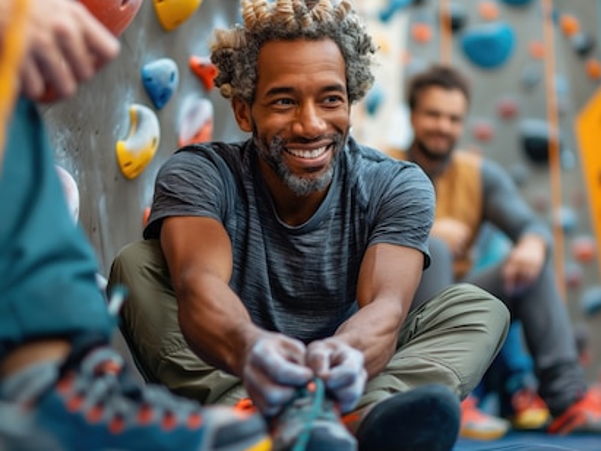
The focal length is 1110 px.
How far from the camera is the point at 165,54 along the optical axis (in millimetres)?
2144

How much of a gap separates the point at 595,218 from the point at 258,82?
247 cm

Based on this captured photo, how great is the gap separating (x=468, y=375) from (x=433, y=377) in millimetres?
60

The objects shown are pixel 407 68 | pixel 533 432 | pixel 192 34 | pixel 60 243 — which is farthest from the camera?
pixel 407 68

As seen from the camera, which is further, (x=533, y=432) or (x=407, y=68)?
(x=407, y=68)

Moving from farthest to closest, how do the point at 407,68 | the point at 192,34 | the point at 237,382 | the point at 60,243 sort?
1. the point at 407,68
2. the point at 192,34
3. the point at 237,382
4. the point at 60,243

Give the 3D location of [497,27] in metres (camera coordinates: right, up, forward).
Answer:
(0.70, 0.70, 3.95)

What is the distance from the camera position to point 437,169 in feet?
9.98

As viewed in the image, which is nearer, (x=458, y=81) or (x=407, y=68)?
(x=458, y=81)

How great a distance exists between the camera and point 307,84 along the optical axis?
159 cm

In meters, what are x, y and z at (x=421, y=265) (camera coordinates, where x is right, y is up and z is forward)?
(0.16, -0.05, 1.51)

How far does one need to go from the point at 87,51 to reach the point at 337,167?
2.55 feet

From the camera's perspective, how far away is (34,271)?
861 mm

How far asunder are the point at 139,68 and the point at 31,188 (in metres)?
1.20

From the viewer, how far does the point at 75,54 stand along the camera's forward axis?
90 cm

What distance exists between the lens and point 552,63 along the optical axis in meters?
3.96

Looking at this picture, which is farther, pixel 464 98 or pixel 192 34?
pixel 464 98

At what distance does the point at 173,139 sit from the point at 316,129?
677 mm

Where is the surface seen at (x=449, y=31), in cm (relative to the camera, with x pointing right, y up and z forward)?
(54, 70, 401)

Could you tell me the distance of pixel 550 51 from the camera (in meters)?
3.97

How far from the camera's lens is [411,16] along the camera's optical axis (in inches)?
156

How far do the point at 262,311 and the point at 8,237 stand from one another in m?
0.78

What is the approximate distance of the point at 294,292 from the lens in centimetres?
161
